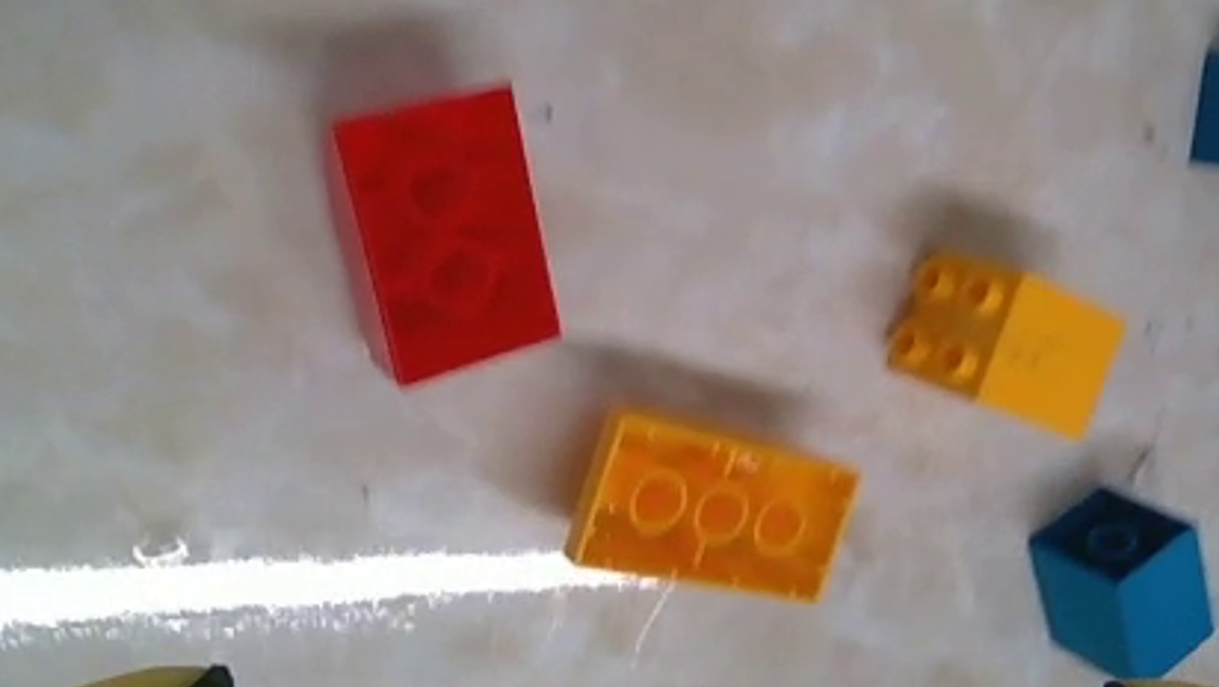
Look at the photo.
Q1. In the horizontal range covered by the long orange brick @ <711, 504> and the red brick @ <442, 232>, is the long orange brick @ <711, 504> at the left or right end?
A. right B. left
A1. A

Q2. If you crop this photo from the top edge downward, is the long orange brick @ <711, 504> the last of the two to be cut away, compared with the red brick @ <442, 232>?
A. yes B. no
A2. A

Q3. If the red brick @ <442, 232> and the long orange brick @ <711, 504> were packed in a box in reverse order from how the photo shows them, which side would the long orange brick @ <711, 504> be on, left or right?
A. left B. right
A3. A

